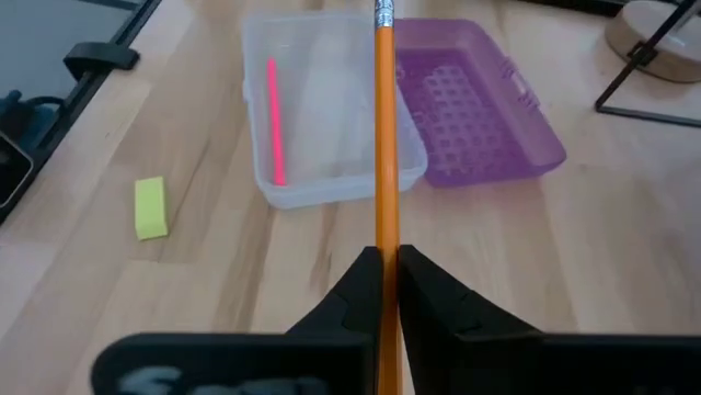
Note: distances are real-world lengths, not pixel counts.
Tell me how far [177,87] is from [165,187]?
11.4 cm

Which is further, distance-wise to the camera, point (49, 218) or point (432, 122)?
point (432, 122)

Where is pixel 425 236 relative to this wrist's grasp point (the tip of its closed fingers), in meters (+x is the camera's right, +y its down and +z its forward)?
(0.047, 0.011, 0.172)

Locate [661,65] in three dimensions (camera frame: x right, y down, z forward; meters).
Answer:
(0.385, -0.167, 0.437)

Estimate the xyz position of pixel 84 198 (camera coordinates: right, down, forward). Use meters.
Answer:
(-0.199, -0.001, 0.260)

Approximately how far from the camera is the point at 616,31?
0.468 metres

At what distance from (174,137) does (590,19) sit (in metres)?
0.581

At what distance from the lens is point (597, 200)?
1.066 ft

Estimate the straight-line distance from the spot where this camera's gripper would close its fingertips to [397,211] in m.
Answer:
0.016

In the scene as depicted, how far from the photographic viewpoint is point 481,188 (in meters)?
0.315

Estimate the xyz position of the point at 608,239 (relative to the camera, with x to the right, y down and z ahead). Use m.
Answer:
(0.221, 0.035, 0.303)

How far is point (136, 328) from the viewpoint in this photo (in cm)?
21.9

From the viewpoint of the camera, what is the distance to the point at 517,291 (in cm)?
26.6

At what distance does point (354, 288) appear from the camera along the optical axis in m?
0.076

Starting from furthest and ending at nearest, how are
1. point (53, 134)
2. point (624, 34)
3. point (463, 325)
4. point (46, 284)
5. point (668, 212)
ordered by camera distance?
point (624, 34) → point (668, 212) → point (53, 134) → point (46, 284) → point (463, 325)

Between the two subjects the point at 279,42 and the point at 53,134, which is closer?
the point at 53,134

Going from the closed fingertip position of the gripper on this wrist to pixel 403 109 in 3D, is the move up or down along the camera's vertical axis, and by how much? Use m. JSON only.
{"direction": "up", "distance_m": 0.095}

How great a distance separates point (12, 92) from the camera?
0.257 metres

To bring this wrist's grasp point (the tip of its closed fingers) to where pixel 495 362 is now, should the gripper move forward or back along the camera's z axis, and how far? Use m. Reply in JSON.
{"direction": "back", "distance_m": 0.064}

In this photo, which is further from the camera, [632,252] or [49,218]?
[632,252]

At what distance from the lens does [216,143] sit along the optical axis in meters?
0.303

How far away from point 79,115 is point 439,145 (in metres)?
0.318

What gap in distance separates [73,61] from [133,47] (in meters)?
0.053

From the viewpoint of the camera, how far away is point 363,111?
34.1 centimetres

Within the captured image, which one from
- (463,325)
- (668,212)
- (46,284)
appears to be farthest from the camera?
(668,212)

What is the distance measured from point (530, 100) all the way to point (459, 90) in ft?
0.235

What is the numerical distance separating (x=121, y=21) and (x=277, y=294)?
34.7 centimetres
